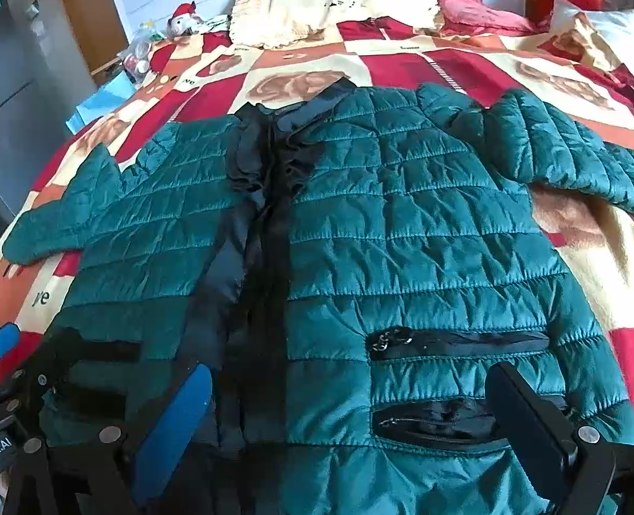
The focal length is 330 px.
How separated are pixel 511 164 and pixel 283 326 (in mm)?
225

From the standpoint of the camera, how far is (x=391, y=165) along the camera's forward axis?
0.934ft

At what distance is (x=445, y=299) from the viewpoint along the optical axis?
0.182 m

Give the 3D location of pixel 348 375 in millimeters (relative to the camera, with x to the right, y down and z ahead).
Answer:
(16, 63, 165)

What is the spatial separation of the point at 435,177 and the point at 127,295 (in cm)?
27.7

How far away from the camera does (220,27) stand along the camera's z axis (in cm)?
93.3

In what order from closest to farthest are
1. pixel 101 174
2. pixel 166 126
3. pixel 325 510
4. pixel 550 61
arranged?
1. pixel 325 510
2. pixel 101 174
3. pixel 166 126
4. pixel 550 61

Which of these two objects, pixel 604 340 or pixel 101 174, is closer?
pixel 604 340

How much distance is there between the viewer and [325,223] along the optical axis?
0.241 metres

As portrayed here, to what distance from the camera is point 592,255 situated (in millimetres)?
202

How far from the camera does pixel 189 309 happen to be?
0.209m

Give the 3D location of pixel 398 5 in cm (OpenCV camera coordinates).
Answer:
(26.1, -89.1, 86.0)

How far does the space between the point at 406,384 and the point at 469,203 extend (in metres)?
0.150

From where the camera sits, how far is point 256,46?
93.2 cm

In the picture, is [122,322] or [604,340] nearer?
[604,340]

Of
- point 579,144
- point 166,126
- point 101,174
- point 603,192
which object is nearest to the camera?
point 603,192

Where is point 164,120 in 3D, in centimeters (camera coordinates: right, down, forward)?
(-31.8, -28.1, 57.6)

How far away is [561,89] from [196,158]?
0.617 meters

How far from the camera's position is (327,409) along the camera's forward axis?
0.503ft

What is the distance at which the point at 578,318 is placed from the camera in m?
0.150

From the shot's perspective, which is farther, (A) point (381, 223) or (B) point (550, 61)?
(B) point (550, 61)

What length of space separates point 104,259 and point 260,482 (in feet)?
0.865

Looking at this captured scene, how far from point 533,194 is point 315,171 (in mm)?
214
